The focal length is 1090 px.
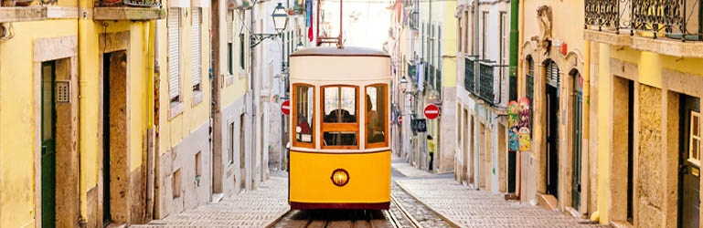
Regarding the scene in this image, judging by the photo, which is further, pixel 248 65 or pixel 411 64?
pixel 411 64

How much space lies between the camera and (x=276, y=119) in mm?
35812

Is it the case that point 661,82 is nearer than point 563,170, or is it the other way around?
point 661,82

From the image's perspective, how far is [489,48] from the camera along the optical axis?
79.5ft

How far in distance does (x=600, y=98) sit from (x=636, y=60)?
6.29ft

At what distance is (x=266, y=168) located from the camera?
30.5 metres

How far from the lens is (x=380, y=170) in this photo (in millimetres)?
15125

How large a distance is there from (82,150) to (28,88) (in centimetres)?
177

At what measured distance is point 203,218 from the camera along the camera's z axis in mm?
14609

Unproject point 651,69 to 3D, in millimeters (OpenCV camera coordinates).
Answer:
(3299, -488, 12016)

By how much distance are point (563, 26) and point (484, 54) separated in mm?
8050

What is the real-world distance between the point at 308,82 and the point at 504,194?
27.5 ft

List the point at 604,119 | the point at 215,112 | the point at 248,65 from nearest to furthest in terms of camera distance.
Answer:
the point at 604,119 < the point at 215,112 < the point at 248,65

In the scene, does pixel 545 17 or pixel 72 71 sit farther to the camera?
pixel 545 17

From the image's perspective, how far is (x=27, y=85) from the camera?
9.44m

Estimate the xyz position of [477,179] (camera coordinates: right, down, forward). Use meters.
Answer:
(3.03, 1.57, 26.20)

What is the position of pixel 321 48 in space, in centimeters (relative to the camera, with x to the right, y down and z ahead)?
(-42, -90, 1511)

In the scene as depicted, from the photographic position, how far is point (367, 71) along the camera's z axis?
14.9 metres

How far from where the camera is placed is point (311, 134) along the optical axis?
48.9ft

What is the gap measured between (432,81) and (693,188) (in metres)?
25.7

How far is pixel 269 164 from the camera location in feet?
119

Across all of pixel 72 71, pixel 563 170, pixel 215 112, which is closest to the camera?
pixel 72 71

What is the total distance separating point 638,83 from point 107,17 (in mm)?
6025
